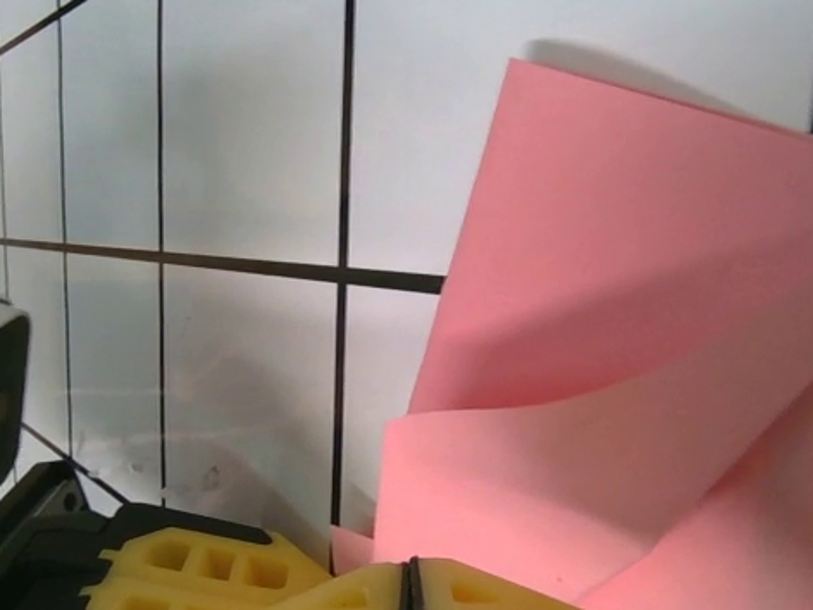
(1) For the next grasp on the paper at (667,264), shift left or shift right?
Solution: right
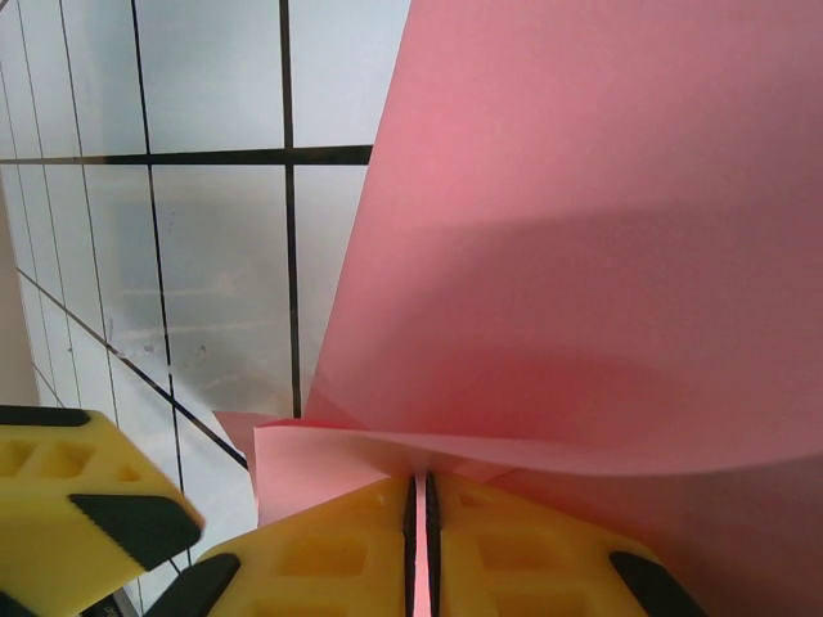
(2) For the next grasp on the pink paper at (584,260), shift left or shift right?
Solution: right
